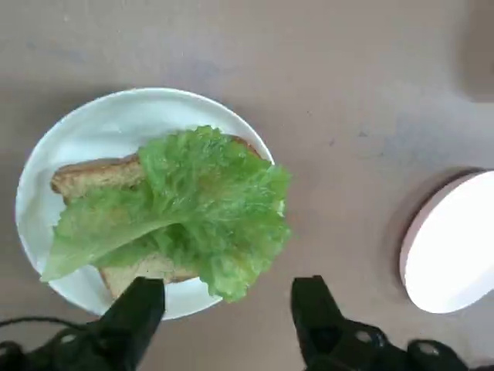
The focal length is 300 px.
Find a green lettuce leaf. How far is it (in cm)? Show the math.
Location: (204, 206)
Endpoints: (81, 198), (284, 220)
Size in the image = sqrt((284 - 81)^2 + (220 - 198)^2) = 204 px
True size ≈ 14.1 cm
Distance = focal length * true size / size in the image = 300 * 14.1 / 204 = 20.7 cm
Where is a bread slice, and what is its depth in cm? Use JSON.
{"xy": [72, 181], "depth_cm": 19.0}
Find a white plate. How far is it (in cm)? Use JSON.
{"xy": [110, 127], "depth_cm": 20.2}
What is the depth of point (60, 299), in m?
0.239
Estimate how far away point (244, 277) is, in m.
0.226
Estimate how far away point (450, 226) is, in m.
0.331
